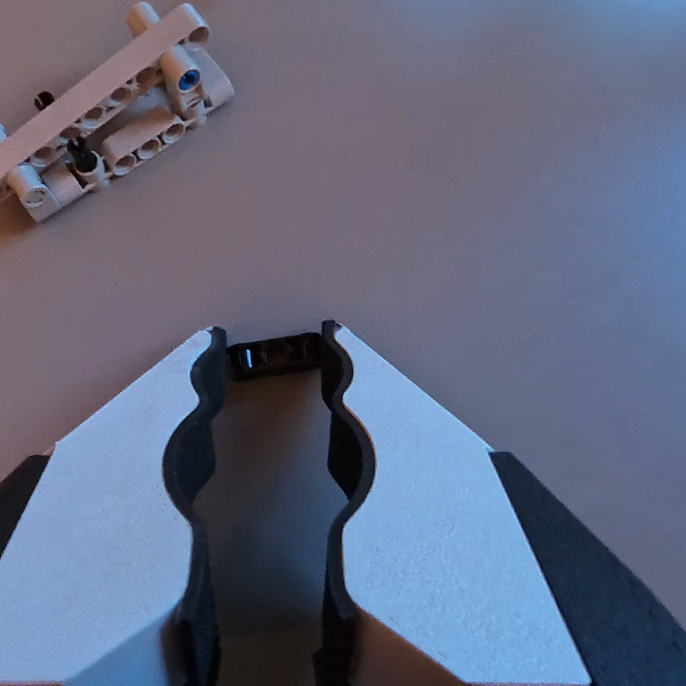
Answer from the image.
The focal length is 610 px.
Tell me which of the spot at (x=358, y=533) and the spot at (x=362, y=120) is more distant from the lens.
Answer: The spot at (x=362, y=120)
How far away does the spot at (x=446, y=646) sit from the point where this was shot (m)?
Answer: Approx. 0.066 metres
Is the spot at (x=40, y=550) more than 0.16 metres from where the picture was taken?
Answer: No
